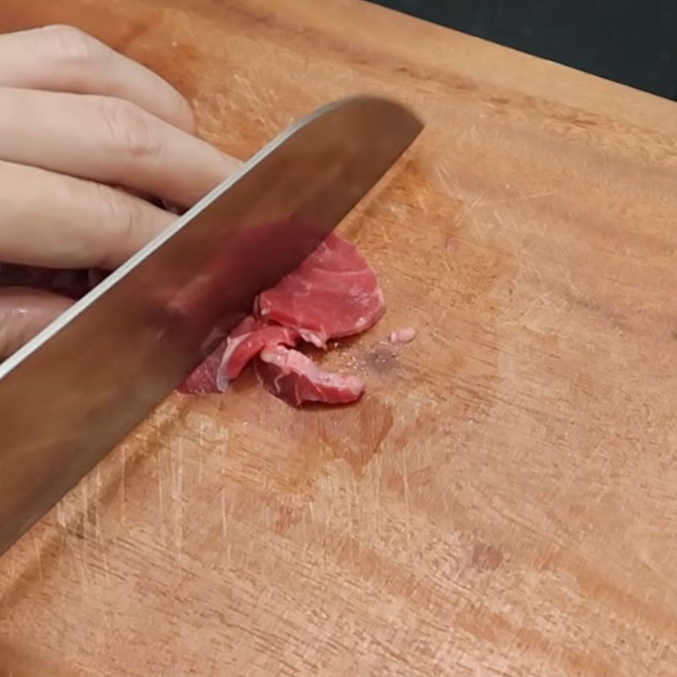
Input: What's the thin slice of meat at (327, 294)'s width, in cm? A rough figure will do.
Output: 3cm
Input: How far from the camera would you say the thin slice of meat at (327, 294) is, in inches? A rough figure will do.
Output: 15in
